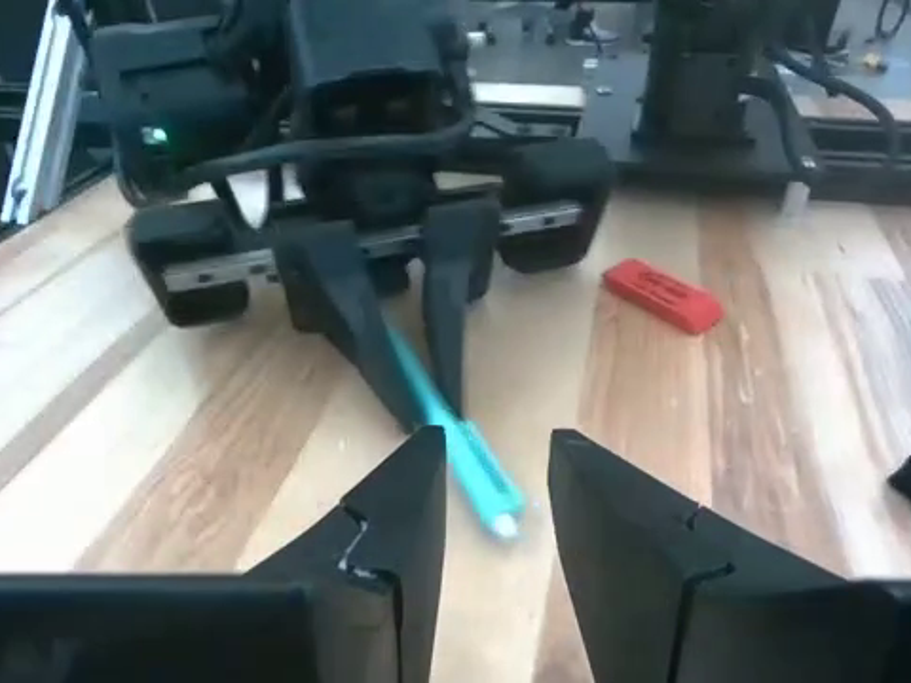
To line the tool tip up with the teal pen seen at (496, 496), do you move up or down in the image?
Go down to aim at the teal pen seen at (496, 496).

Along the direction of approach, how far does the teal pen seen at (496, 496) lie ahead of the tips in cm?
Estimated 5.9 centimetres.

